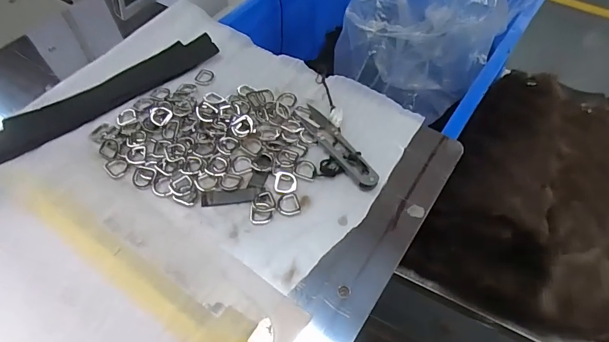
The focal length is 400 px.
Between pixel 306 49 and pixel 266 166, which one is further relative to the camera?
pixel 306 49

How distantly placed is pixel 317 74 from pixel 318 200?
0.14 metres

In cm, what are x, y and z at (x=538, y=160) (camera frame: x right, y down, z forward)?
(27.3, -1.2, 47.1)

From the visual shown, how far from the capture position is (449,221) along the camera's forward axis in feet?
1.54

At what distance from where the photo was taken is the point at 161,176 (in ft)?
1.08

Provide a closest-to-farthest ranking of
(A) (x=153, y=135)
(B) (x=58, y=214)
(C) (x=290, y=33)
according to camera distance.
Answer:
1. (B) (x=58, y=214)
2. (A) (x=153, y=135)
3. (C) (x=290, y=33)

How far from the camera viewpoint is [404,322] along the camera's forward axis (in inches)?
41.07

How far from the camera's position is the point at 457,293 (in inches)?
21.31

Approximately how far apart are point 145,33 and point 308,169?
0.23 m

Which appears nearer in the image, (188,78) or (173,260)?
(173,260)

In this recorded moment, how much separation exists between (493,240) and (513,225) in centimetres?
3.3

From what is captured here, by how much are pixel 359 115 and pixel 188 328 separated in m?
0.22

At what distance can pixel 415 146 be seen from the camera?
35.1 centimetres

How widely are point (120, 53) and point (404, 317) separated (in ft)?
3.04

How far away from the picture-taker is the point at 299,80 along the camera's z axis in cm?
39.2

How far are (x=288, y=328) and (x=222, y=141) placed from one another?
165 mm

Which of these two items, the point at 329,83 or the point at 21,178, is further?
the point at 329,83

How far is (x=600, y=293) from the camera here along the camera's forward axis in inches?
9.48

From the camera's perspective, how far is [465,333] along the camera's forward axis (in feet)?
3.29

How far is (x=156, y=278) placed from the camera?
0.923 feet

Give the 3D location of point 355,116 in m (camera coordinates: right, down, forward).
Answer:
(0.046, -0.049, 0.362)

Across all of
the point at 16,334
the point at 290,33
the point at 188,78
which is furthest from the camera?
the point at 290,33

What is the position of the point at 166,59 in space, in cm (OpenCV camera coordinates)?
(-14.0, -11.3, 40.8)
